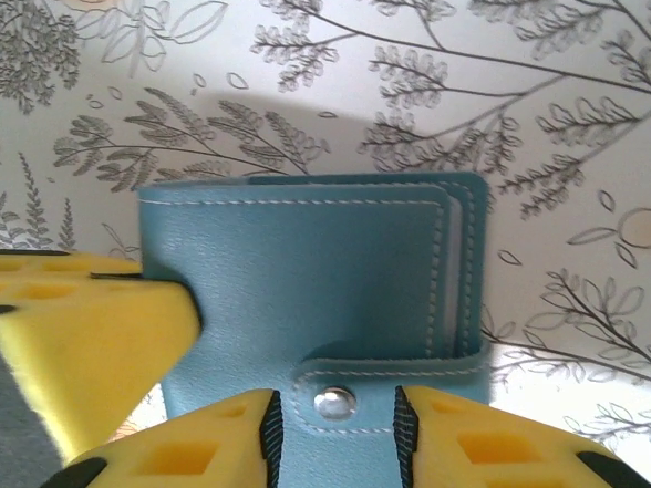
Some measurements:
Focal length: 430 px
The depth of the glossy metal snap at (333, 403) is 10.2 cm.
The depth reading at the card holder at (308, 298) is 10.3 cm.
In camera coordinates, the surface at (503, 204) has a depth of 10.1 cm.
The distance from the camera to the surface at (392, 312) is 10.0 cm.
